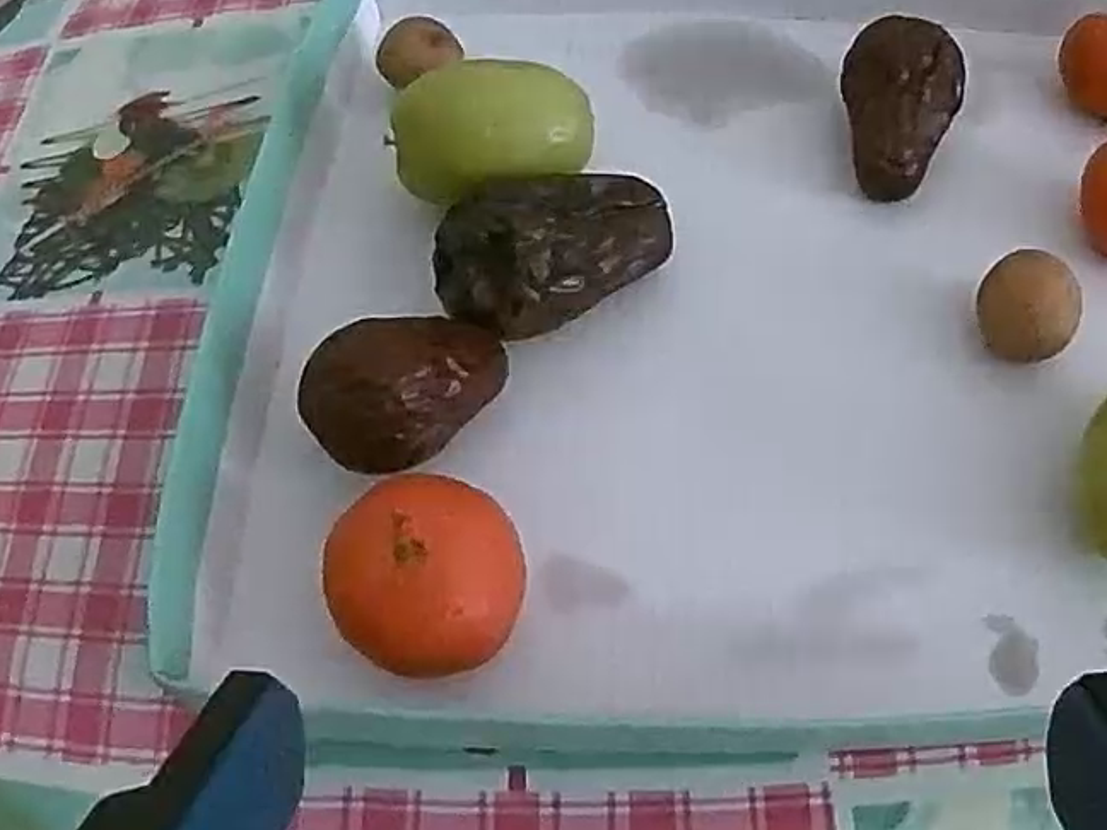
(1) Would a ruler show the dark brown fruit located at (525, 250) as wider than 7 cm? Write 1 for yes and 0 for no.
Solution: 0
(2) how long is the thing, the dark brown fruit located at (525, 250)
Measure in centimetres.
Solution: 5.4
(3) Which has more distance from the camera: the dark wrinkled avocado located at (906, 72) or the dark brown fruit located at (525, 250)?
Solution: dark wrinkled avocado
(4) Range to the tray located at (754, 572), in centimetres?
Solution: 21.3
